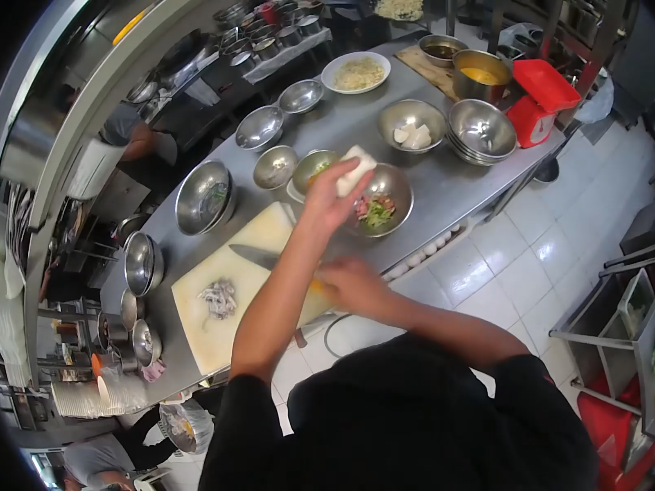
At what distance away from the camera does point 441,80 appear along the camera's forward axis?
0.584m

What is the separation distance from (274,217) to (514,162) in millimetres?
658

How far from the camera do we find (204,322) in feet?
1.992

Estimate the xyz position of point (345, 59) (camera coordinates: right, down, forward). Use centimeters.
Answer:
(4.5, -60.8, 65.2)

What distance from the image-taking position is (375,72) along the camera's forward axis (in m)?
0.621

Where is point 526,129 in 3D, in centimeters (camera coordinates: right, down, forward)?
(49.6, -30.1, 43.7)

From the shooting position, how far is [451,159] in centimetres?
54.5

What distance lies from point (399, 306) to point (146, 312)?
862 millimetres

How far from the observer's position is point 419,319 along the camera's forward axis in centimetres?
32.6

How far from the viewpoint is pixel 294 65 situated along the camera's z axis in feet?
5.267

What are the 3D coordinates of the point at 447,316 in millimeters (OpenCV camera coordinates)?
(170, 102, 318)

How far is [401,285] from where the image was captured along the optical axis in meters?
1.351

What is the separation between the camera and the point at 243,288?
60.5cm

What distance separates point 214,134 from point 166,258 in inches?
56.49

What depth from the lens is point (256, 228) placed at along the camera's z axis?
639 millimetres

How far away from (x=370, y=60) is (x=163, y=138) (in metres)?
1.011

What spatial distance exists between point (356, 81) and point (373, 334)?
1064 millimetres

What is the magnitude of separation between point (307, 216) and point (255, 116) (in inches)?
20.68
